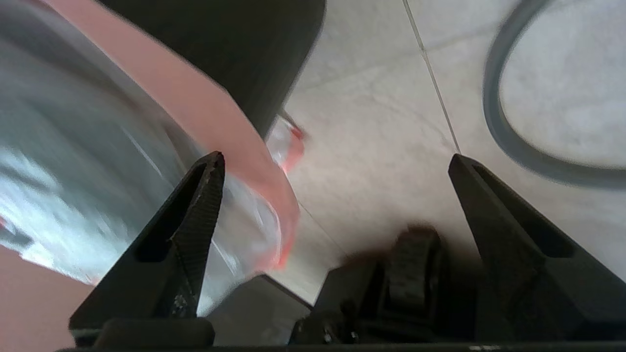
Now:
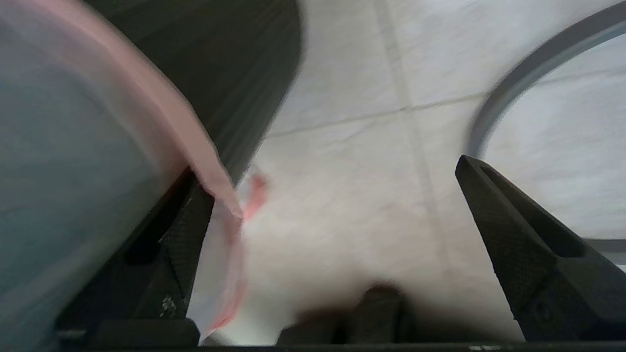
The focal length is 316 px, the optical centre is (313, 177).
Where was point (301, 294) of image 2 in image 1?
[344, 239]
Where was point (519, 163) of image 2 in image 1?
[540, 93]
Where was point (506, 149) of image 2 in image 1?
[526, 80]
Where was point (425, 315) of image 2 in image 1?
[461, 254]
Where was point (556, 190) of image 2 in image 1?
[583, 119]
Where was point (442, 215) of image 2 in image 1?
[467, 154]
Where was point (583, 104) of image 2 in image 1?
[606, 24]
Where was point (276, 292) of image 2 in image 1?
[321, 238]
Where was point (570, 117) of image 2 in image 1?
[592, 39]
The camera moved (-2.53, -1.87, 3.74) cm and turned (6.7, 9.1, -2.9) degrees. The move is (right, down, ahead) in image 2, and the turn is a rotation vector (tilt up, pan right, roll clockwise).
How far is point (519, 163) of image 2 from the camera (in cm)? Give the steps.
Same point in image 1: (540, 93)
Lens distortion: small
With the camera's turn undone = (540, 93) rotated by (-6.7, -9.1, 2.9) degrees = (470, 146)
Shift in x = 470 - 519 = -49 px
Pixels from centre = 470 - 313 = 157 px
Depth = (focal length * move right - pixels from centre * move ahead) / shift = (316 * (-2.53) - 157 * 3.74) / (-49) = (-799.48 - 587.18) / (-49) = -1386.66 / (-49) = 28.3 cm
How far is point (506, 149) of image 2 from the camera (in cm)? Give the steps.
Same point in image 1: (526, 80)
Lens distortion: small
With the camera's turn undone = (526, 80) rotated by (-6.7, -9.1, 2.9) degrees = (459, 134)
Shift in x = 459 - 506 = -47 px
Pixels from centre = 459 - 313 = 146 px
Depth = (focal length * move right - pixels from centre * move ahead) / shift = (316 * (-2.53) - 146 * 3.74) / (-47) = (-799.48 - 546.04) / (-47) = -1345.52 / (-47) = 28.6 cm
